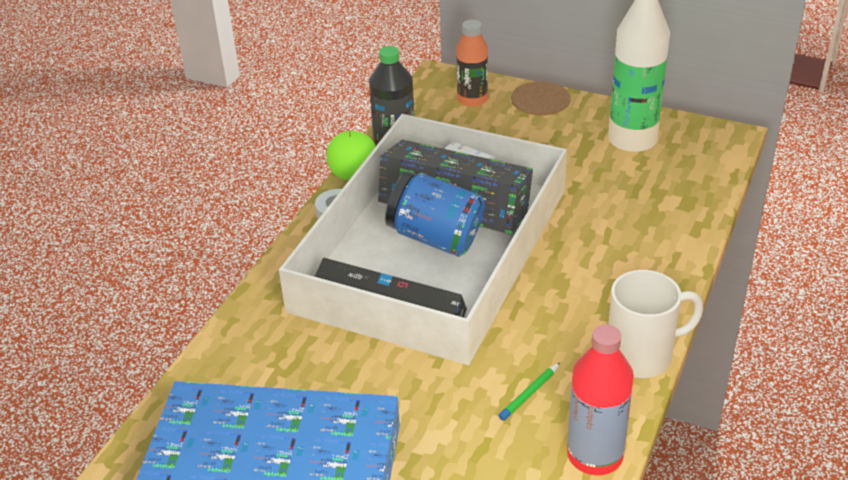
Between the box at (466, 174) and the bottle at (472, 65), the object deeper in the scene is the bottle.
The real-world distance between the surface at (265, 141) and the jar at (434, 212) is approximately 1.85 meters.
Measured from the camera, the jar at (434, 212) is 1.46 meters away.
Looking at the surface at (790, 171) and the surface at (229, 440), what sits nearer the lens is the surface at (229, 440).
